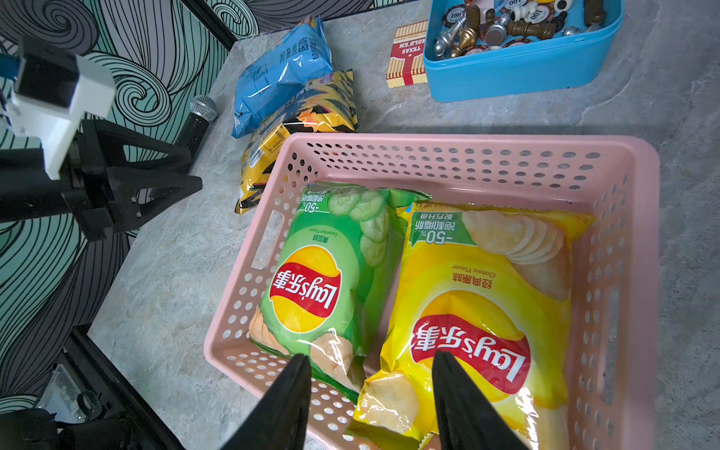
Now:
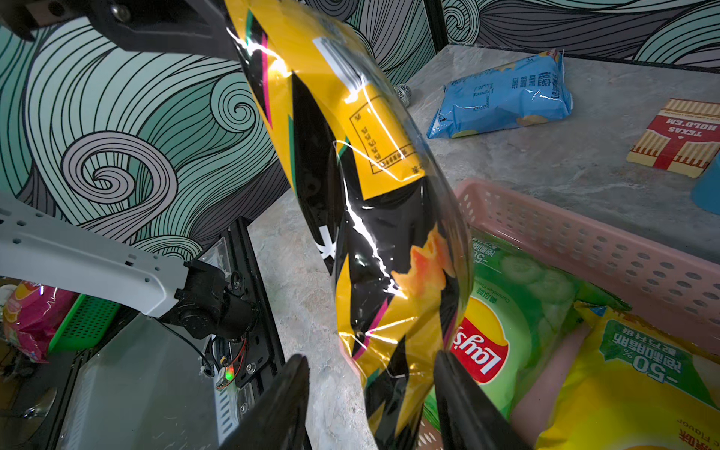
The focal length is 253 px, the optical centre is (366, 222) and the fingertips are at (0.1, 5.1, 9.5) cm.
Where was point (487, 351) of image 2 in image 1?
[326, 287]
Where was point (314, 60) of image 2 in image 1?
out of view
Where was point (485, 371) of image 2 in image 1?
[327, 305]
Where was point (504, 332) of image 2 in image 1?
[336, 263]
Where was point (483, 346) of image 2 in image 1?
[322, 284]
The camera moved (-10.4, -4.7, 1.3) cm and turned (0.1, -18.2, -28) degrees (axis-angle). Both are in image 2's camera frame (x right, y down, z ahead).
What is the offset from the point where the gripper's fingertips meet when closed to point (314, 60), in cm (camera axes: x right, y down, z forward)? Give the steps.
In image 1: out of view, so can't triangulate
Estimated depth ≈ 9.8 cm
Right of the camera ≈ -2.0 cm
Down from the camera ≈ -5.9 cm
From the fingertips = (right, down, depth) - fingertips = (-2.0, -5.9, 9.8) - (0.1, 5.1, 9.5) = (-2.1, -11.0, 0.3) cm
Between the fingers? no
